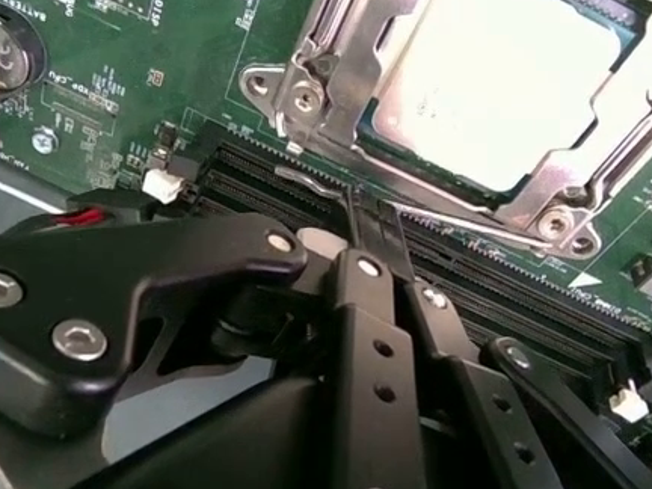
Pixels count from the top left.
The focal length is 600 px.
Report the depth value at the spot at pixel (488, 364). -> 11.6 centimeters
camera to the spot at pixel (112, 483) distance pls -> 6.2 centimeters
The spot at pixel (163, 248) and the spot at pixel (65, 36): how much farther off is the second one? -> 5.8 centimeters
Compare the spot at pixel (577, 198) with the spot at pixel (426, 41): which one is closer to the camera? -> The spot at pixel (426, 41)
